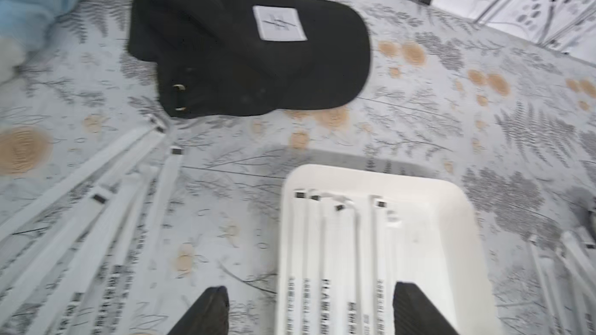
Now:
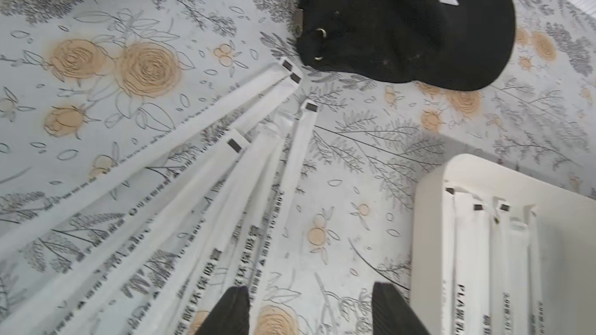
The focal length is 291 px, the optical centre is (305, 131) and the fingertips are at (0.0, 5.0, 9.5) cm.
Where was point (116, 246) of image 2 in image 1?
out of view
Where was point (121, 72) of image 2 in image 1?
out of view
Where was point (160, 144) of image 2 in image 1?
[27, 211]
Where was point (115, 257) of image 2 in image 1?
out of view
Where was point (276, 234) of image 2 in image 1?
[141, 268]
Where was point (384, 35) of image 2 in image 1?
[235, 78]
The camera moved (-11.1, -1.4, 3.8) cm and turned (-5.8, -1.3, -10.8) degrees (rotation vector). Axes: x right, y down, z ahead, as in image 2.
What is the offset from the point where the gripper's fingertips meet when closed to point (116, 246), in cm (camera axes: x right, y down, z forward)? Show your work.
In image 1: out of view, so can't triangulate
Estimated depth ≈ 15.8 cm
Right of the camera ≈ -10.3 cm
Down from the camera ≈ 5.9 cm
Offset = (right, down, depth) - fingertips = (-10.3, 5.9, 15.8) - (0.0, 5.0, 9.5) = (-10.3, 0.9, 6.3) cm
Is that point where the fingertips would close? no
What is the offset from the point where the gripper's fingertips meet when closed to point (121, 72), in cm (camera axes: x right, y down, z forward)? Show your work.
In image 1: out of view, so can't triangulate
Estimated depth ≈ 18.6 cm
Right of the camera ≈ -11.8 cm
Down from the camera ≈ -3.5 cm
Offset = (right, down, depth) - fingertips = (-11.8, -3.5, 18.6) - (0.0, 5.0, 9.5) = (-11.8, -8.5, 9.1) cm
Is that point where the fingertips would close? no
